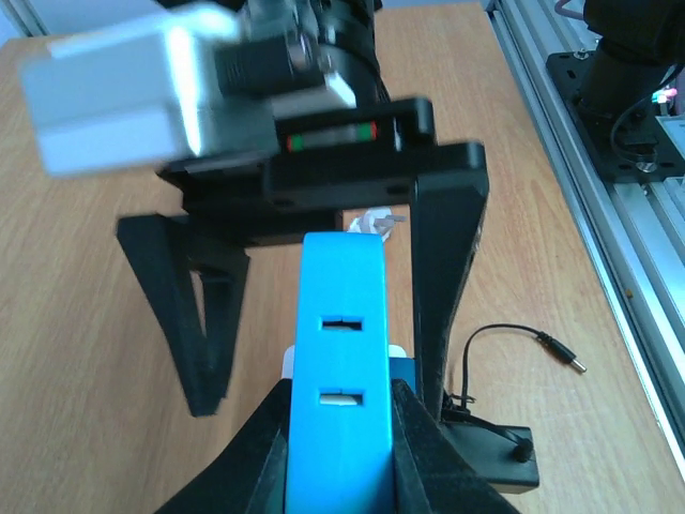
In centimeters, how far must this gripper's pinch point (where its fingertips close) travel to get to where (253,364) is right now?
21.6

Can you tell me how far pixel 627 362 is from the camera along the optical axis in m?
0.278

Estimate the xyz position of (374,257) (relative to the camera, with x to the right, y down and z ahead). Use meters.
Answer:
(0.007, 0.001, 0.086)

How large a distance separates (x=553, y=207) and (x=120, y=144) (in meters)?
0.360

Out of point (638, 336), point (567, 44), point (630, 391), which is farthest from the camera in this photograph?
point (567, 44)

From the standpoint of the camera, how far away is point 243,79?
90 millimetres

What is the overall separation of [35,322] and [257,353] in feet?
0.613

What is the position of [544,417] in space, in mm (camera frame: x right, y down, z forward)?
(129, 103, 262)

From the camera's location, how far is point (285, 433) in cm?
7.5

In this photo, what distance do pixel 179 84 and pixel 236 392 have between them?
0.247m

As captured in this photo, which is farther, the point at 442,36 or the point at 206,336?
the point at 442,36

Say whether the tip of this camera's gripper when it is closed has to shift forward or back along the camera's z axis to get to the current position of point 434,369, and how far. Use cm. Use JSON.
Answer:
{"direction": "forward", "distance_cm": 3.6}

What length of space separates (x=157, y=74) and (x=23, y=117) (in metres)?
0.565

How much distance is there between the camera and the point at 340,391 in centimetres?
7.1

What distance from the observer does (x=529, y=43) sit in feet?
1.663

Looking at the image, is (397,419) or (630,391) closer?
(397,419)

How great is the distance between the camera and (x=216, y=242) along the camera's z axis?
0.577 feet

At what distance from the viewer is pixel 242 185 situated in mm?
158

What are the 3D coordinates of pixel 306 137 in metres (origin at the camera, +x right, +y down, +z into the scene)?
(-0.011, -0.038, 0.136)

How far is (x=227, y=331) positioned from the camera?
0.180m

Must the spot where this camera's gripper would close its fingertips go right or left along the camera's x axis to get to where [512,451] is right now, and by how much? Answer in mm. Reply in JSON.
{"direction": "right", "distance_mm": 78}

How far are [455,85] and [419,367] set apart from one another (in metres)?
0.425

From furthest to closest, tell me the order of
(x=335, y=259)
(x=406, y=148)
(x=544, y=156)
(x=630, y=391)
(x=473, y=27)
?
(x=473, y=27) → (x=544, y=156) → (x=630, y=391) → (x=406, y=148) → (x=335, y=259)

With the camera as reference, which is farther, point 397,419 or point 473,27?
point 473,27

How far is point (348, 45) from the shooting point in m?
0.155

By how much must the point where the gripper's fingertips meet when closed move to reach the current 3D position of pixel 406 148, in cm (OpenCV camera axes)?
(2.0, -6.6, 3.3)

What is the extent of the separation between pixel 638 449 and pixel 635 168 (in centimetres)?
23.7
